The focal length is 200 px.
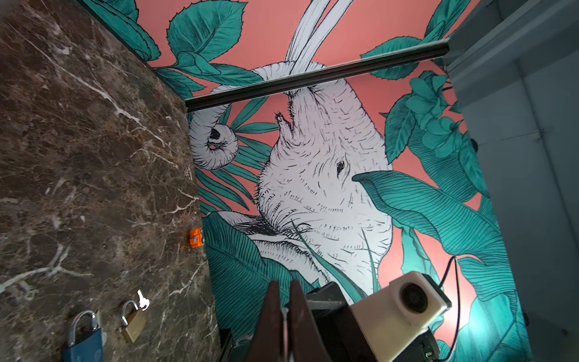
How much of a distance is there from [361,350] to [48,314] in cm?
31.7

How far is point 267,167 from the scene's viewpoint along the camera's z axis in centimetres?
72.1

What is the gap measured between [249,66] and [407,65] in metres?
0.584

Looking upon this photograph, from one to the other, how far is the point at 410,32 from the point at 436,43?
165 millimetres

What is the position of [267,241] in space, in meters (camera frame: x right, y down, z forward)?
(-0.054, 0.213, 0.691)

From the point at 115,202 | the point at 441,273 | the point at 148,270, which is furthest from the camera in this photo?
the point at 441,273

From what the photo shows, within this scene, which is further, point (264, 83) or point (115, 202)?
point (264, 83)

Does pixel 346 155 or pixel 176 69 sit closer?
pixel 176 69

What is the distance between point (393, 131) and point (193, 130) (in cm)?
71.9

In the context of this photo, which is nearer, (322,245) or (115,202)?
(115,202)

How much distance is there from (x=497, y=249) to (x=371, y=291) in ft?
1.396

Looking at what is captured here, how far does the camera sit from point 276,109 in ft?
2.443

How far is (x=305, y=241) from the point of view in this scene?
687mm

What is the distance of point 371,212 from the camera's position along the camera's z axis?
68.8 centimetres

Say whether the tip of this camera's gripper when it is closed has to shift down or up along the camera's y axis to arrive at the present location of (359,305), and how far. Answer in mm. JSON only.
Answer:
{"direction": "down", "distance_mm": 71}

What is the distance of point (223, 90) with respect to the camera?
71.6 centimetres

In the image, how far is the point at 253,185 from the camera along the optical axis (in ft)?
2.344

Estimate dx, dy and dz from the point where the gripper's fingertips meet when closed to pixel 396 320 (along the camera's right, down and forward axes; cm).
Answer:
(10.2, 7.1, 8.8)

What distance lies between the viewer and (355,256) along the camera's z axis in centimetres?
67.6

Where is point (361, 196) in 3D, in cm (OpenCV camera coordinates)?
(26.7, 7.0, 69.7)

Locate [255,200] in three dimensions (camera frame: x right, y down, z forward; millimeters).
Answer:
(-96, 83, 708)

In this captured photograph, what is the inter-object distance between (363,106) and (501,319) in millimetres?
774

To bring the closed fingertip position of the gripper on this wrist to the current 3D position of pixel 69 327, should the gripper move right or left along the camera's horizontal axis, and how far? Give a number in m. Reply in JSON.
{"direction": "left", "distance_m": 0.235}

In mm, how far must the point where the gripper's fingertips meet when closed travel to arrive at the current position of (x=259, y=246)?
627

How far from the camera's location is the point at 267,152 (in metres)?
0.727

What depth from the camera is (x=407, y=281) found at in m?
0.184

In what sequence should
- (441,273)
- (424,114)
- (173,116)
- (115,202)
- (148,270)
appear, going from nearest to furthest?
(115,202)
(148,270)
(173,116)
(441,273)
(424,114)
